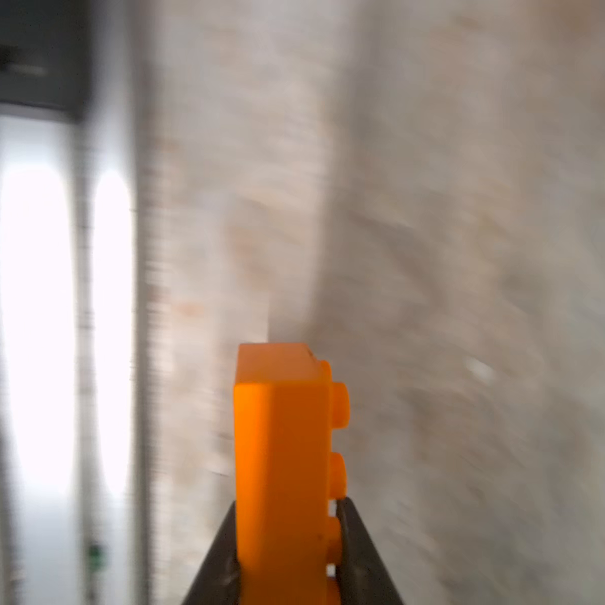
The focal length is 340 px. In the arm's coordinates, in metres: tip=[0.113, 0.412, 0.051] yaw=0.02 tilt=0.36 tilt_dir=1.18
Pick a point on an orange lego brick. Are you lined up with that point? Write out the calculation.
Orange lego brick: at (282, 507)
Spot straight below the gripper: (273, 443)
Gap right in the image ≈ -0.007 m (measured parallel to the ground, though from here the point appears right of the landing spot)
Gap up in the image ≈ 0.022 m (measured parallel to the ground, though from here the point appears below the landing spot)
Image right, in the arm's axes = (cos(yaw), sin(yaw)) = (cos(0.02), sin(0.02)) = (1.000, 0.020)
Image up, in the arm's axes = (-sin(yaw), cos(yaw)) = (-0.020, 1.000)
Move = gap right × image right + gap up × image up = -0.007 × (1.000, 0.020) + 0.022 × (-0.020, 1.000) = (-0.007, 0.022) m
New position = tip + move = (0.113, 0.412) + (-0.007, 0.022) = (0.106, 0.434) m
Distance to move = √((-0.007)² + 0.022²) = 0.023 m
Lined up (within 0.02 m)? 0.023 ≥ 0.02, so no
